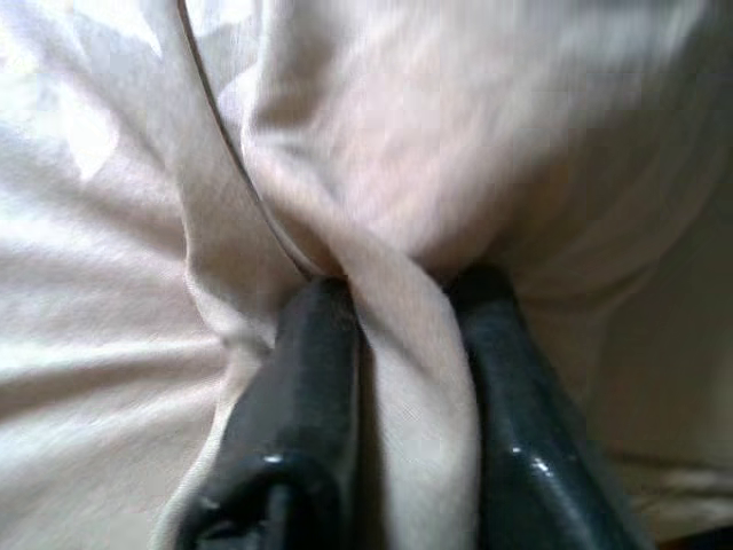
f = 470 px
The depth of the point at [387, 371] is 6.6 cm.
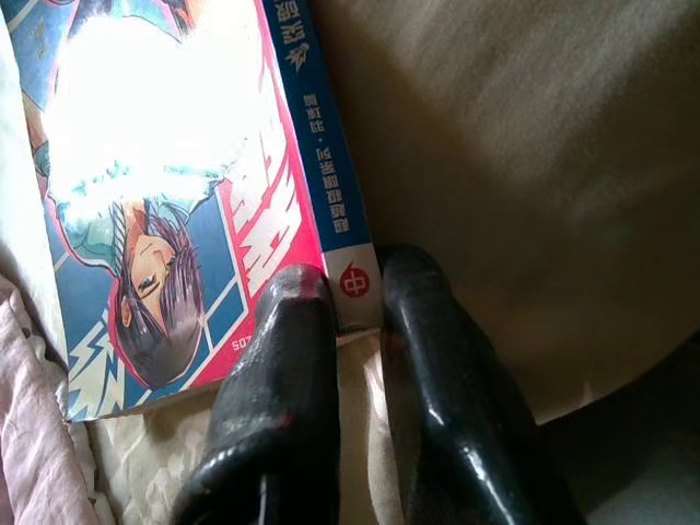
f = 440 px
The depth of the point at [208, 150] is 13.7 cm.
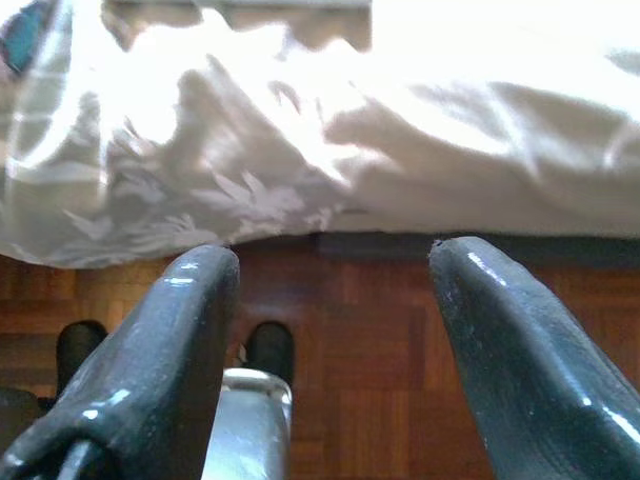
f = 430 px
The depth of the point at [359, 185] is 28.2 cm.
